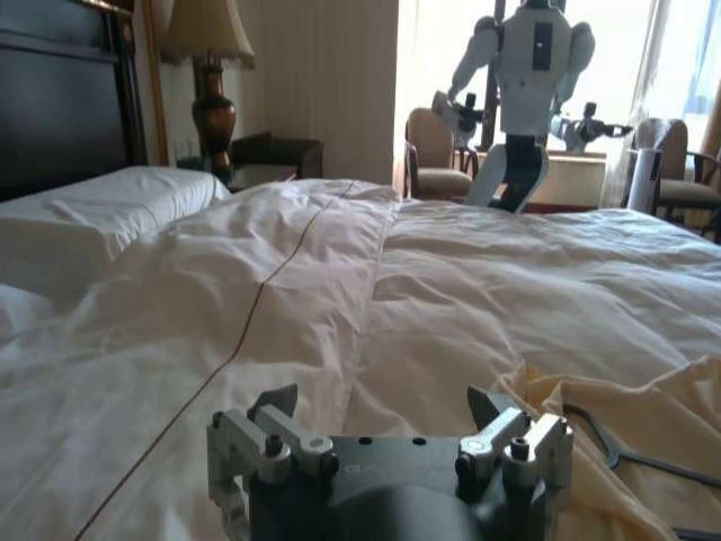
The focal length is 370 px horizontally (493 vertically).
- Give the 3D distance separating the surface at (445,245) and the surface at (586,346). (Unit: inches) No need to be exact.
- They're about 18 inches apart.
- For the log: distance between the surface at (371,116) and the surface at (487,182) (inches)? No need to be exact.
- Roughly 66 inches in a straight line.
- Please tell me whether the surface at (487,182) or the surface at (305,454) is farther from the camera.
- The surface at (487,182), it's more distant.
